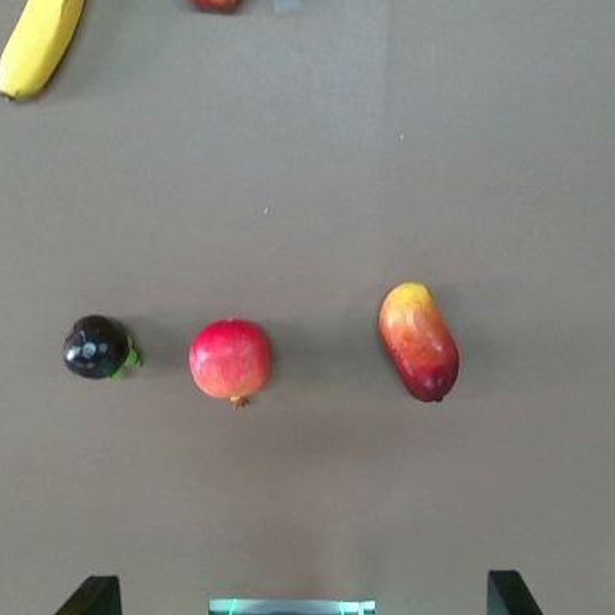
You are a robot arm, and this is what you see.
If the robot picked up the banana, it would carry it to the red fruit at pixel 231,354 by moving it to the right in the frame.
For the banana versus the red fruit at pixel 231,354 in the camera frame, the vertical direction is up.
